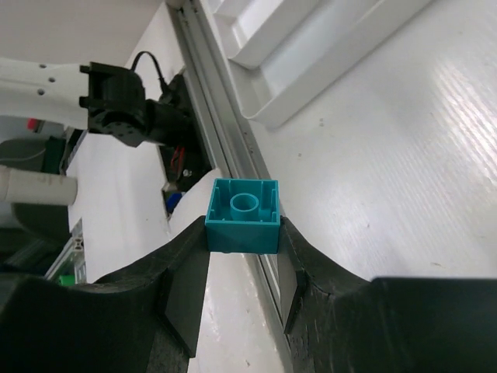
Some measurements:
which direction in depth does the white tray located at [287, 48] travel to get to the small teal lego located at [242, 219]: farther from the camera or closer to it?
Closer
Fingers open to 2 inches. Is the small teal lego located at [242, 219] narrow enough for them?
Yes
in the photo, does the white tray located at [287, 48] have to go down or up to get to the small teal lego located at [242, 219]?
Down
